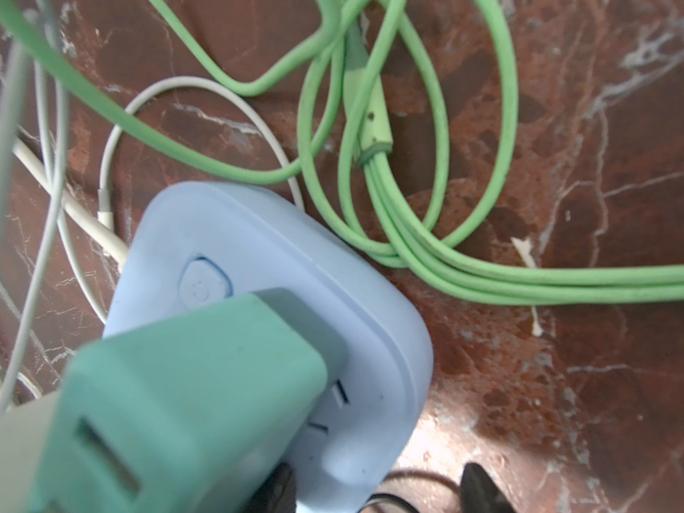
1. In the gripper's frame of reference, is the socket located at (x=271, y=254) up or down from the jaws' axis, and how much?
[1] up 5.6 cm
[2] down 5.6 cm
1
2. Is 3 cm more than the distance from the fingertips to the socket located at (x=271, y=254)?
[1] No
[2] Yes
1
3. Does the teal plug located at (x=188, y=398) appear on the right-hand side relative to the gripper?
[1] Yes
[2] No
2
